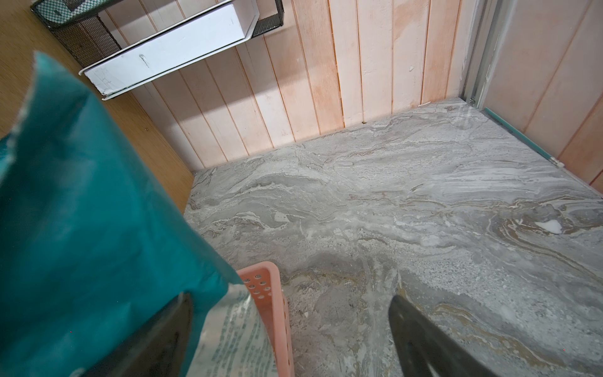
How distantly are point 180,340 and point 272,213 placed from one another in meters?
0.330

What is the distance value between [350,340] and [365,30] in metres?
0.487

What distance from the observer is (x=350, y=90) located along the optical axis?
482mm

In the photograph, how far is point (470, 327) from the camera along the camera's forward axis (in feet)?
0.719

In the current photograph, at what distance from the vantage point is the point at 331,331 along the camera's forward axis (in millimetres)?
253

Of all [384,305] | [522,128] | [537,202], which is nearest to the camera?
[384,305]

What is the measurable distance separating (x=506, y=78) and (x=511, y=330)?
410 millimetres

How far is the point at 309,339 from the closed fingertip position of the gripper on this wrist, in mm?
202

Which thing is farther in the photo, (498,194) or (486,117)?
(486,117)

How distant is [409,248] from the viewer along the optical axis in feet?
0.951

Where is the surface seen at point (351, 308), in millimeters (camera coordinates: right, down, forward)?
(78, 143, 263)

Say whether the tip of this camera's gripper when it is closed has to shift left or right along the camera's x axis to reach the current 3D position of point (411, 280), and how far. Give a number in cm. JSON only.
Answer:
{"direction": "right", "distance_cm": 15.2}

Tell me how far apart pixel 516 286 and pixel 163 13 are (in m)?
0.643

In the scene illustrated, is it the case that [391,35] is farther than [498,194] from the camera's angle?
Yes

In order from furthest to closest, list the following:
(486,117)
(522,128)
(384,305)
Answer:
(486,117) → (522,128) → (384,305)

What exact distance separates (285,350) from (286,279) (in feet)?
0.408

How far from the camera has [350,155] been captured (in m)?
0.459

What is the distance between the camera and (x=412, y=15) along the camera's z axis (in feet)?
1.311

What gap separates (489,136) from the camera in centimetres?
37.7

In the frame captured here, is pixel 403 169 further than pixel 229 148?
No

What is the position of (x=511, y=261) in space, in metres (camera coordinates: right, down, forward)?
(0.259, 0.082, 0.245)

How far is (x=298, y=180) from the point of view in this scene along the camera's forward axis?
45.5cm

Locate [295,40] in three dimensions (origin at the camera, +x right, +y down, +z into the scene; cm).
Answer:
(1.1, -27.2, 42.2)

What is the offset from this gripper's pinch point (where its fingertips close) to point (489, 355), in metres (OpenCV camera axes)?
(0.191, 0.101, 0.107)

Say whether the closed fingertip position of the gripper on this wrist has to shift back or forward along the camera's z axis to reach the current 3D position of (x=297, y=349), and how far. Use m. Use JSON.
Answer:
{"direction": "forward", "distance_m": 0.156}

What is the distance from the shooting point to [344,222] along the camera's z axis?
350 mm

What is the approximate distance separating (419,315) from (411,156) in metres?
0.384
